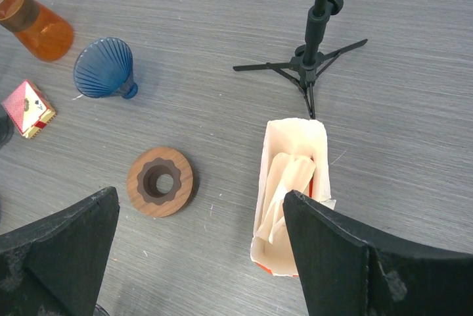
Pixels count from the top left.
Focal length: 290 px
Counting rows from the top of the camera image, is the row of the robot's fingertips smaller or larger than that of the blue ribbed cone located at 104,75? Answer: Larger.
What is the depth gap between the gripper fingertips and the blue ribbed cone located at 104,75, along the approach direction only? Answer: 31 cm.
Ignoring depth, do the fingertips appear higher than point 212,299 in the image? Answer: Yes.
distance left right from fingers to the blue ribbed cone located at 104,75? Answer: 16 cm to the left.
